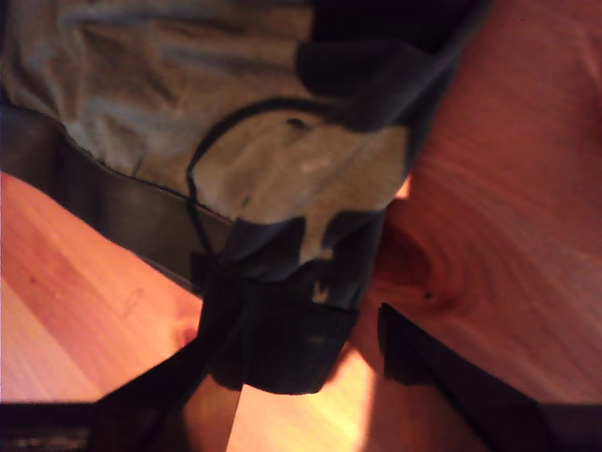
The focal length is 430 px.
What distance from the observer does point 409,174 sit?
134 millimetres

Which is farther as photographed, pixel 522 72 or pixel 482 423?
pixel 522 72

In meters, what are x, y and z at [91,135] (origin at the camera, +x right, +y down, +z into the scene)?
(-0.093, -0.039, 0.186)

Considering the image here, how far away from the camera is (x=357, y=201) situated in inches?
4.93

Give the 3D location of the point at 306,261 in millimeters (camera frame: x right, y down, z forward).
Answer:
(0, 11, 129)

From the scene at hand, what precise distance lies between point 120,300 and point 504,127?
0.174 metres

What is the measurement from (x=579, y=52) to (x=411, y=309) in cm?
8.6

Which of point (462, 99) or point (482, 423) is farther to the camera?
point (462, 99)

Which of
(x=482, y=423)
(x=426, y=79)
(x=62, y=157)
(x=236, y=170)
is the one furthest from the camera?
(x=62, y=157)

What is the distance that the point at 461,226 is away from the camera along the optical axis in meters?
0.130

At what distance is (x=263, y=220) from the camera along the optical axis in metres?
0.127

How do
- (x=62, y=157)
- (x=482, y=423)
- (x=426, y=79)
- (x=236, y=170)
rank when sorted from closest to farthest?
(x=482, y=423), (x=426, y=79), (x=236, y=170), (x=62, y=157)

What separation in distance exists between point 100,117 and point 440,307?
0.155 meters

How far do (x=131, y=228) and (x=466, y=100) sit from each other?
0.138 metres

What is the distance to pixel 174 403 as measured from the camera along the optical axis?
0.255 ft

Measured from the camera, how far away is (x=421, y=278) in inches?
5.40

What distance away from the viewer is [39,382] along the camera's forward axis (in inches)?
9.50

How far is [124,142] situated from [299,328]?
110 mm

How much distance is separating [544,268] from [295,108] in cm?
8.9

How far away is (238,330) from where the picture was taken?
0.113 m

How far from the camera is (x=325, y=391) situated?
158 millimetres

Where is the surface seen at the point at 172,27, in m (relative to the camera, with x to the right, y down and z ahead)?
(-0.049, -0.073, 0.158)
